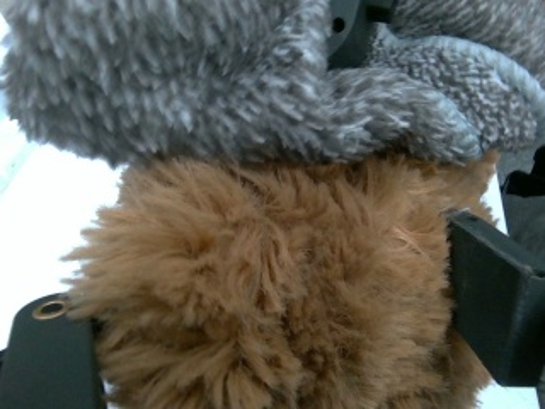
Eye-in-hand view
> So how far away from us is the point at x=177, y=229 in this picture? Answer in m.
0.064 m
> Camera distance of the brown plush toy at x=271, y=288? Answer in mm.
62 mm
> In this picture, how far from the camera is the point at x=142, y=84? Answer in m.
0.076 m
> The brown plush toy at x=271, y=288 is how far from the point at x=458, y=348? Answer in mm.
48 mm
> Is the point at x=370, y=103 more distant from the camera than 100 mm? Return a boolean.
false
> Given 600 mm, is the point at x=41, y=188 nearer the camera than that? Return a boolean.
true
